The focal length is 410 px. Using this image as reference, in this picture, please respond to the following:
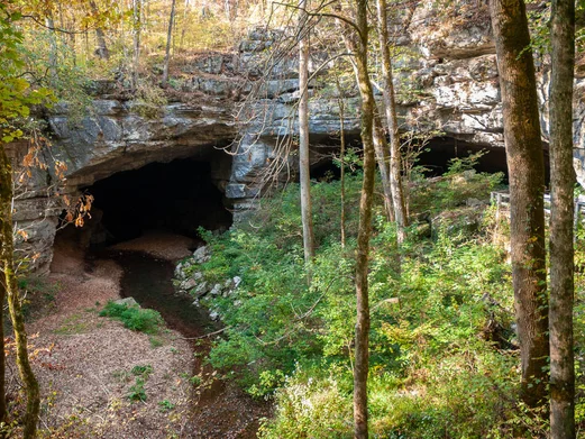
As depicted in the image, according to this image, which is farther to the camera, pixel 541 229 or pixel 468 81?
pixel 468 81

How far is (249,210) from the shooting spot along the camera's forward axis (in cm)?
1782

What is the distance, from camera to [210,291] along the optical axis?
570 inches

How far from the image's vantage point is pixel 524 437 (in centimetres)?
397

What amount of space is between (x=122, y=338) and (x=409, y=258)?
7.69 m

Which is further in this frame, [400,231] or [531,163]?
[400,231]

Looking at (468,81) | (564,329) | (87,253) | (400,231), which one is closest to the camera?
(564,329)

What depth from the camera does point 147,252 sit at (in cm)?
2111

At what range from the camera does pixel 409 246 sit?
7812 millimetres

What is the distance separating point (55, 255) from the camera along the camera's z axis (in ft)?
55.8

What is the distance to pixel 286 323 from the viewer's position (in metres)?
7.95

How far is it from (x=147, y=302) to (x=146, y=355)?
4.59 metres

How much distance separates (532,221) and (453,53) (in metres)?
10.6

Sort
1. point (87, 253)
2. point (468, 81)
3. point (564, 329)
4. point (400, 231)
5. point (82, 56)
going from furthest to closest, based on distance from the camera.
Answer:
point (87, 253) → point (82, 56) → point (468, 81) → point (400, 231) → point (564, 329)

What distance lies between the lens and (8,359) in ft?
26.8

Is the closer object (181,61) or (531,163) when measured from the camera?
(531,163)

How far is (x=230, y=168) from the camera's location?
19160 mm

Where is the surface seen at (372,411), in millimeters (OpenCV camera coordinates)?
(1081, 2615, 5627)

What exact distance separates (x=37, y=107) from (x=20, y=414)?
34.5 ft

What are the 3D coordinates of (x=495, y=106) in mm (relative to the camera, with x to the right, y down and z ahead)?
(6231, -3484, 12827)

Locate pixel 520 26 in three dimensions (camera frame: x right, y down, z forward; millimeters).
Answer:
(2206, -1872, 4056)

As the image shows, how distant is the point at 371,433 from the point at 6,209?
15.7 ft

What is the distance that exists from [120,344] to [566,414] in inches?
385
